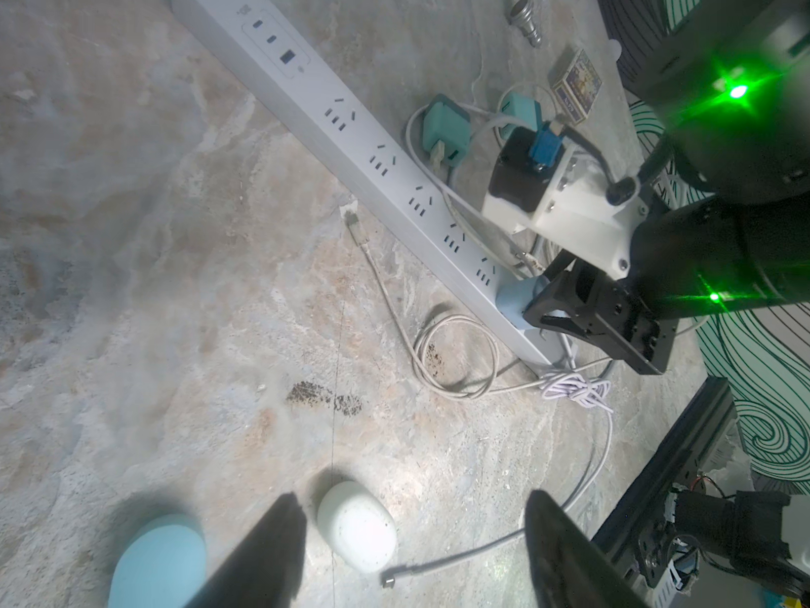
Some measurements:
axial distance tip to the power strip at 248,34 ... 0.224 metres
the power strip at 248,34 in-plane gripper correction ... left 0.111 metres, then up 0.140 metres
